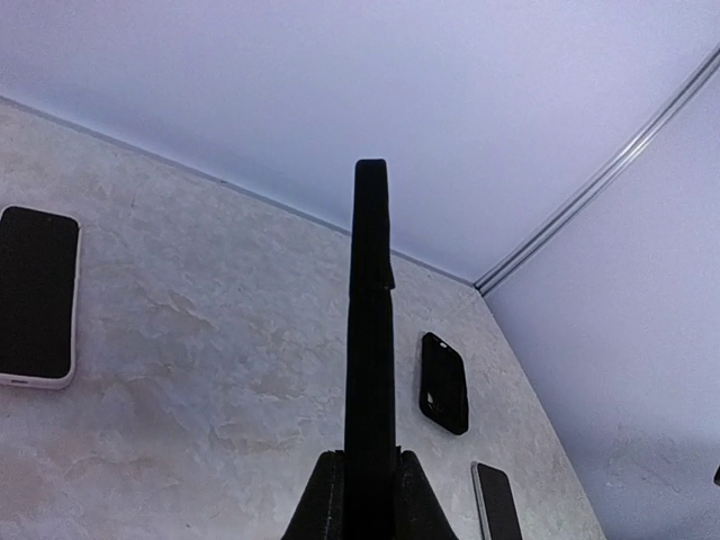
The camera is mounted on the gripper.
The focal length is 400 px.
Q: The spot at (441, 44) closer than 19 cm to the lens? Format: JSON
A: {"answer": false}
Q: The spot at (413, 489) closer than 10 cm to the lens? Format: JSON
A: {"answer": true}
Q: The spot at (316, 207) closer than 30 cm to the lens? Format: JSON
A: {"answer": false}
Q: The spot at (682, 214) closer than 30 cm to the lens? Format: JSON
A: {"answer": false}
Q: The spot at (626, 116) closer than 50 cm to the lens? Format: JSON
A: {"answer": false}
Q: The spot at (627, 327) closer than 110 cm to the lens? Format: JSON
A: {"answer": true}
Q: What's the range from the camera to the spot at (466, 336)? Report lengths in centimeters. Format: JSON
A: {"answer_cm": 65.7}
